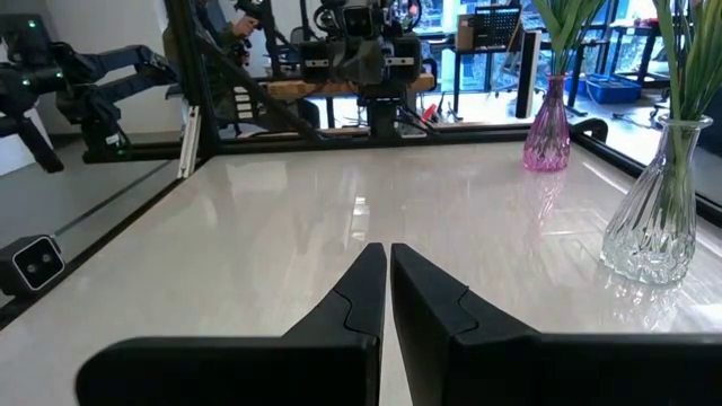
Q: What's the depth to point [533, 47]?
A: It's about 3.83 m away.
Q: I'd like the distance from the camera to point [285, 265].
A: 0.39 m, roughly.
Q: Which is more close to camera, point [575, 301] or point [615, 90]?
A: Point [575, 301] is closer to the camera.
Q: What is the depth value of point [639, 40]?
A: Roughly 4.54 m.
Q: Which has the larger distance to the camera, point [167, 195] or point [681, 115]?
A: The more distant is point [167, 195].
